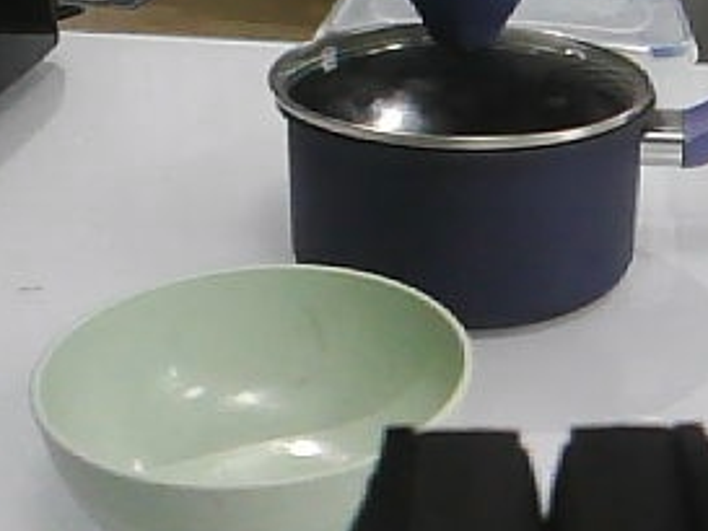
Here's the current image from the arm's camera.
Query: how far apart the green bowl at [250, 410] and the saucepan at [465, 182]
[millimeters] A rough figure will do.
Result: 121
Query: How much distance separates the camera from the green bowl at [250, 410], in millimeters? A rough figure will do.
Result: 488
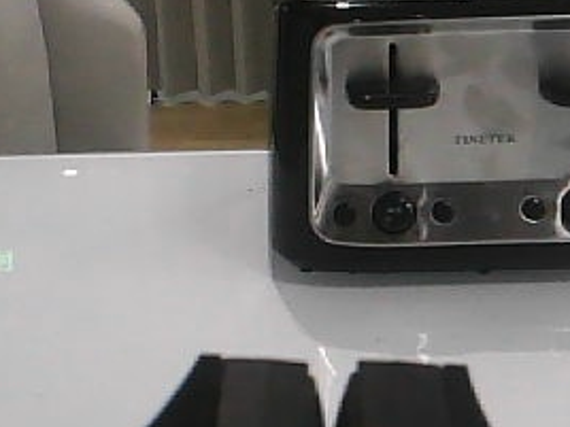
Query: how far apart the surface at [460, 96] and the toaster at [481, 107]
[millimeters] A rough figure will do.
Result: 14
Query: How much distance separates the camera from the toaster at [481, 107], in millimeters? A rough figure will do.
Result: 612
